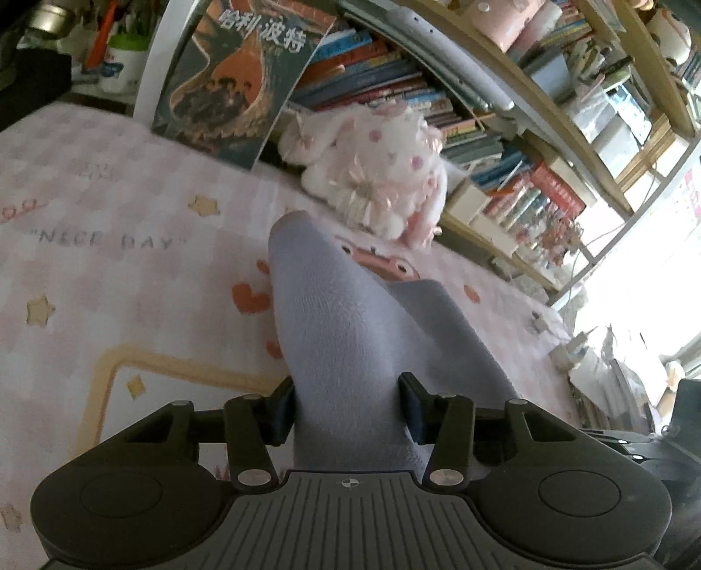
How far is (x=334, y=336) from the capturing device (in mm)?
137

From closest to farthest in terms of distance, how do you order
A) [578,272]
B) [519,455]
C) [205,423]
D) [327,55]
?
[519,455], [205,423], [327,55], [578,272]

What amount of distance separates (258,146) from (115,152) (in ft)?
0.598

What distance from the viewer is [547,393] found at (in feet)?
1.416

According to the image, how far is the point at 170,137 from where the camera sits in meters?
0.345

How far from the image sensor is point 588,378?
0.448m

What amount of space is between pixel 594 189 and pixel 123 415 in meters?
0.895

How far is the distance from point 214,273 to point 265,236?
0.083m

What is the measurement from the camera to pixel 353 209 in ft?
1.345

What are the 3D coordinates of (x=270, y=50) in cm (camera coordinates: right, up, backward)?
(-9.6, 30.1, -29.7)

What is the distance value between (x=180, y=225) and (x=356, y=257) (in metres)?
0.202

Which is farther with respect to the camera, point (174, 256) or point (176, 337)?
point (174, 256)

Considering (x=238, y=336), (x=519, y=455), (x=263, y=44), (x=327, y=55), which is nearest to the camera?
(x=519, y=455)

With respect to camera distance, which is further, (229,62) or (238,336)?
(229,62)

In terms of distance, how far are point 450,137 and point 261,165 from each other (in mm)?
326

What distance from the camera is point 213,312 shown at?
0.776ft

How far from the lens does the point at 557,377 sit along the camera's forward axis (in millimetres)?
488

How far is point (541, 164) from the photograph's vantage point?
54.6cm

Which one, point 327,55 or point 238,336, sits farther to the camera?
point 327,55

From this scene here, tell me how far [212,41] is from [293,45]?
107mm

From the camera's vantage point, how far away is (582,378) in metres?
0.449

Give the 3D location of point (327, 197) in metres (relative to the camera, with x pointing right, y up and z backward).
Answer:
(-0.031, 0.136, -0.408)

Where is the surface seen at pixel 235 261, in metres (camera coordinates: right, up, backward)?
(-0.104, 0.037, -0.281)
